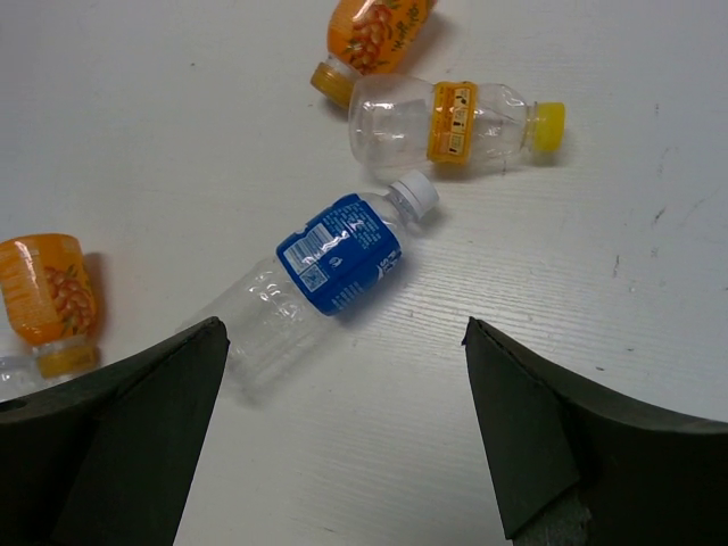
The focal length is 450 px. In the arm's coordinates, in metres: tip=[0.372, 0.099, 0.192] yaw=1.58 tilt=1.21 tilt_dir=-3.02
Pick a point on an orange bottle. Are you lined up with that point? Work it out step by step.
Orange bottle: at (43, 278)
Going straight down, the gripper lands at: (429, 376)
Gap right in the image ≈ -0.303 m
Gap up in the image ≈ 0.079 m
Image right, in the arm's axes = (cos(yaw), sin(yaw)) = (cos(1.58), sin(1.58)) = (-0.009, 1.000)
Image up, in the arm's axes = (-sin(yaw), cos(yaw)) = (-1.000, -0.009)
Move = gap right · image right + gap up · image up = -0.303 · (-0.009, 1.000) + 0.079 · (-1.000, -0.009) = (-0.076, -0.304) m
Goal = tip + move = (0.372, 0.099) + (-0.076, -0.304) = (0.296, -0.205) m
Length of the move = √((-0.076)² + (-0.304)²) = 0.313 m
Lined up (within 0.02 m)? 0.313 ≥ 0.02, so no
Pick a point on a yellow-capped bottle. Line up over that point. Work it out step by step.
Yellow-capped bottle: at (407, 122)
Going straight down, the gripper lands at: (429, 376)
Gap right in the image ≈ 0.002 m
Gap up in the image ≈ 0.163 m
Image right, in the arm's axes = (cos(yaw), sin(yaw)) = (cos(1.58), sin(1.58)) = (-0.009, 1.000)
Image up, in the arm's axes = (-sin(yaw), cos(yaw)) = (-1.000, -0.009)
Move = gap right · image right + gap up · image up = 0.002 · (-0.009, 1.000) + 0.163 · (-1.000, -0.009) = (-0.163, 0.001) m
Goal = tip + move = (0.372, 0.099) + (-0.163, 0.001) = (0.209, 0.100) m
Length of the move = √((-0.163)² + 0.001²) = 0.163 m
Lined up before the move (within 0.02 m)? 0.163 ≥ 0.02, so no
